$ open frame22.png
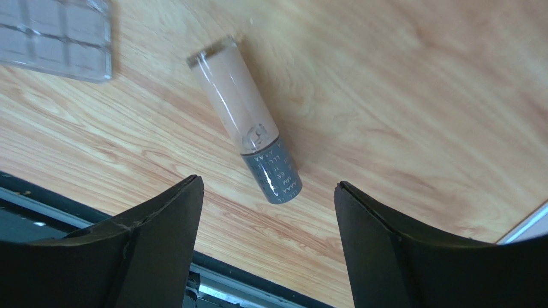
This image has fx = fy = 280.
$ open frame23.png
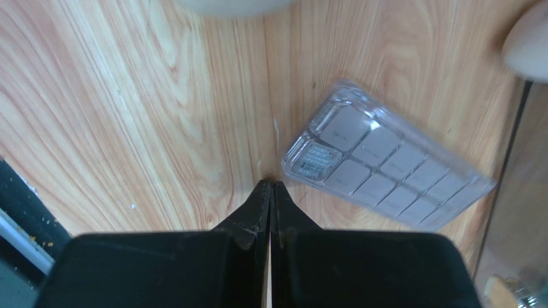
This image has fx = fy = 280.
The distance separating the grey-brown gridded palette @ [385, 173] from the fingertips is 6.2 cm.
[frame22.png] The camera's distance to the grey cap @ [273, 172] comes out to 19.1 cm.
